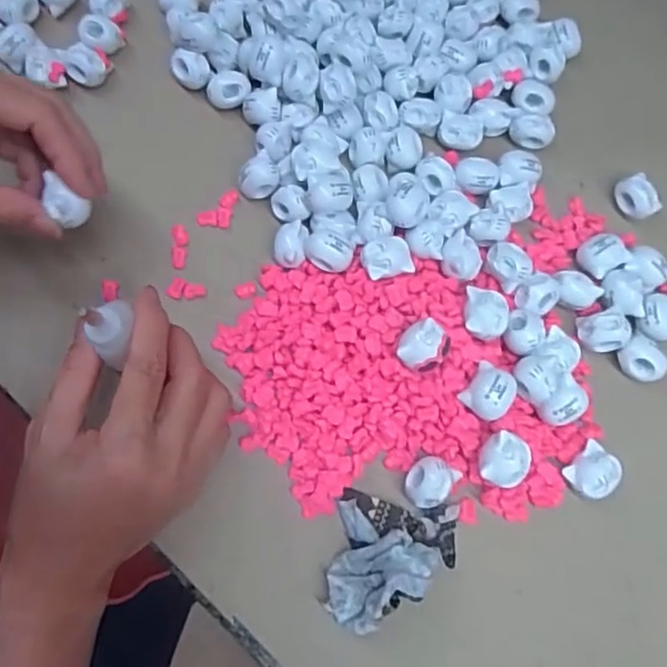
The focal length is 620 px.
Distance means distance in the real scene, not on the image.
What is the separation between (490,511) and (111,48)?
33.8 cm

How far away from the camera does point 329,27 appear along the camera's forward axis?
35.8 centimetres

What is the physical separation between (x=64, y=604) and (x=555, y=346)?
26.5 centimetres

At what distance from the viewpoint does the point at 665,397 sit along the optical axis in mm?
369

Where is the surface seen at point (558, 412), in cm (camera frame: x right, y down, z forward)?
(11.4, 3.8, 33.6)

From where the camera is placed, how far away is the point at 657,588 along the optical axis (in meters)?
0.35

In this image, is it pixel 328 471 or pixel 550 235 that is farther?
pixel 550 235

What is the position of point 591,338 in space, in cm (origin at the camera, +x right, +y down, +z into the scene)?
(14.0, 0.1, 35.5)

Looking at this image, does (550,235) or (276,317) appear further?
(550,235)

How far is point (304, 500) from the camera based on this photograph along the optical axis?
0.33 metres

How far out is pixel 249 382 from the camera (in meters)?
0.33

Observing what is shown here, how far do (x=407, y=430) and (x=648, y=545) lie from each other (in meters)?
0.14

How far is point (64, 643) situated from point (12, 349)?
141 millimetres

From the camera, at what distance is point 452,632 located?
1.083ft

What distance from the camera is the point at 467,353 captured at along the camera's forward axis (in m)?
0.33

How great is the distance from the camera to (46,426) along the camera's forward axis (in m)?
0.28

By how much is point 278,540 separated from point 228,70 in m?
0.27

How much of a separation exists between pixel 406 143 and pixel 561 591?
0.819 feet

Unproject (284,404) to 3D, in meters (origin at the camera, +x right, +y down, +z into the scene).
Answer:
(-0.026, 0.036, 0.328)

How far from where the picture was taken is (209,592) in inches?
12.54

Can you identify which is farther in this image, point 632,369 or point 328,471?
point 632,369
